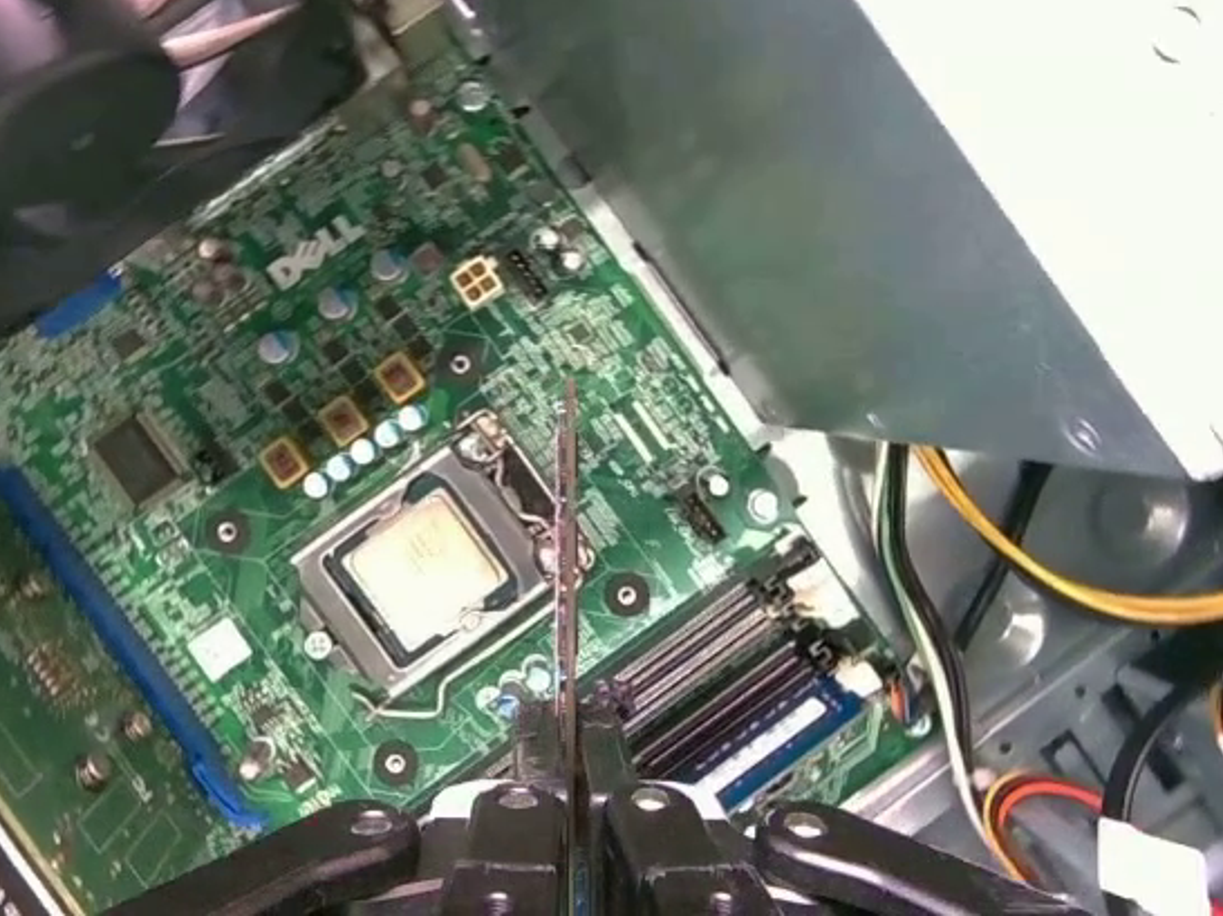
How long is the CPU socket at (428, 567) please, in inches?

2.6in

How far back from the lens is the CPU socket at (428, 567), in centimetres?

22.8cm

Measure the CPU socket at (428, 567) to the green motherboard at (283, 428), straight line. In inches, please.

2.1in

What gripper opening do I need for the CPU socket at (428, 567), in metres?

0.046m

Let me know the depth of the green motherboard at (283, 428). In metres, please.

0.234m

